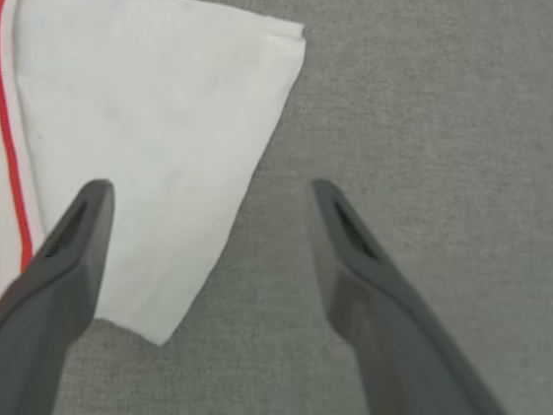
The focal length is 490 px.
[request] Depth to the spot at (473, 413), please.
A) 14.3 centimetres
B) 6.8 centimetres
C) 63.8 centimetres
D) 30.2 centimetres
[reply] B) 6.8 centimetres
[request] As seen in the photo, which lies farther from the camera: the spot at (466, 304) or the spot at (155, 393)?
A) the spot at (155, 393)
B) the spot at (466, 304)
[reply] B) the spot at (466, 304)
[request] What's the camera's distance to the spot at (462, 127)?
A) 43.6 centimetres
B) 22.2 centimetres
[reply] B) 22.2 centimetres
